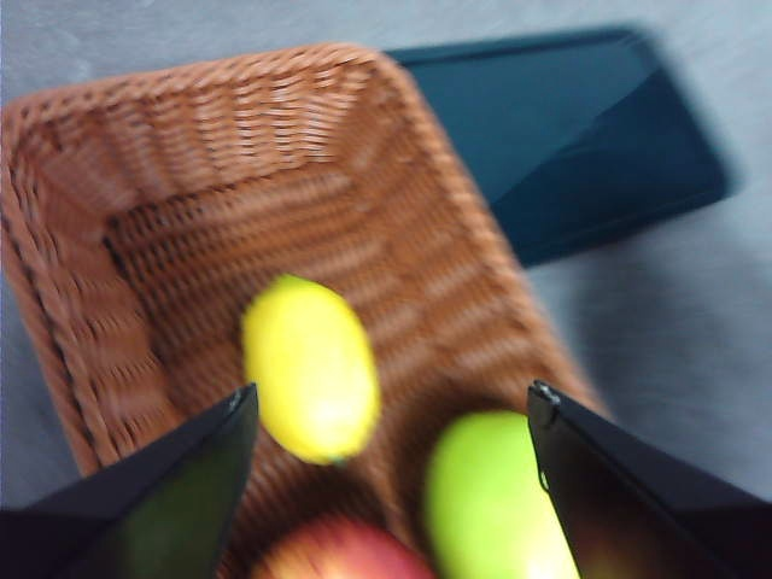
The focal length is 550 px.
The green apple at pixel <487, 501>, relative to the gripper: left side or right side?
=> right
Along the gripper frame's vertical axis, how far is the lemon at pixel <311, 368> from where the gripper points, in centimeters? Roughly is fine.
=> down by 4 centimeters
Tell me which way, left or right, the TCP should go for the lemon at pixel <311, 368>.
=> left
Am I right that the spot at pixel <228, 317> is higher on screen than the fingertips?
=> yes
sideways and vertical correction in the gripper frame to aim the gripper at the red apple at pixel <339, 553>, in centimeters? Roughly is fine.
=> left by 2 centimeters, down by 8 centimeters
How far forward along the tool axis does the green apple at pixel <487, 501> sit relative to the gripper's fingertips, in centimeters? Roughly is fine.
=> 5 centimeters
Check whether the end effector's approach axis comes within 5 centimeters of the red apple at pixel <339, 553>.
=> no
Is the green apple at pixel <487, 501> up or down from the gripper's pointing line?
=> down
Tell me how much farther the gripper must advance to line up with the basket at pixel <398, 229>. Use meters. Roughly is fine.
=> 0.18 meters
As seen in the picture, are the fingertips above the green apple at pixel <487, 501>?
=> yes
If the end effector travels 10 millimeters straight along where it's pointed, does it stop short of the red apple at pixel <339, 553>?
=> yes
